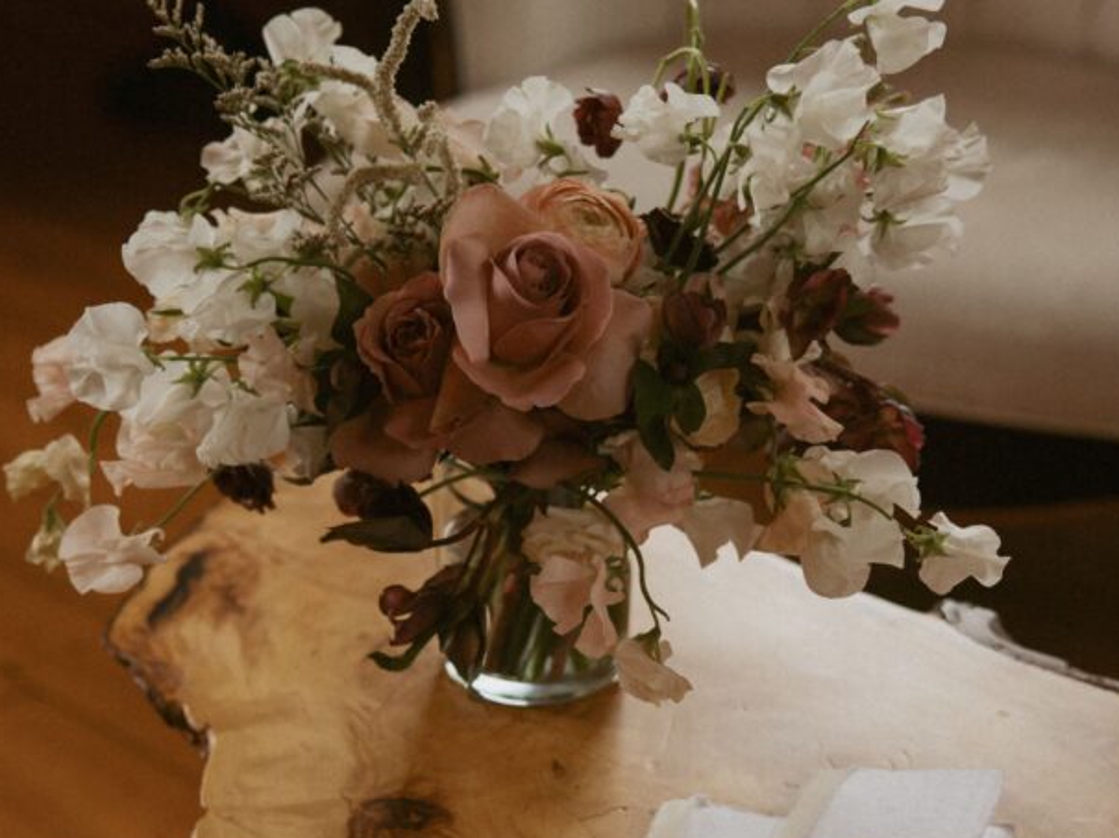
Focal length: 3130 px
What distance separates the floral bouquet from the camera?
Answer:
4.3 feet
What is the distance between the floral bouquet at pixel x=529, y=332 and pixel x=951, y=729, measured point to point?
Answer:
1.2 feet
How far do you reckon the clear glass cylinder vase at pixel x=526, y=646 is from the dusty pink rose at pixel x=535, y=311?
Answer:
0.9 feet
Determine the distance from pixel x=775, y=744 to pixel x=187, y=269.
Answer:
1.2 feet
Range to the clear glass cylinder vase at pixel x=526, y=646?
Answer:
5.0 feet
Depth comparison between pixel x=951, y=729 and the dusty pink rose at pixel x=535, y=311: which is farther?
Answer:
pixel x=951, y=729
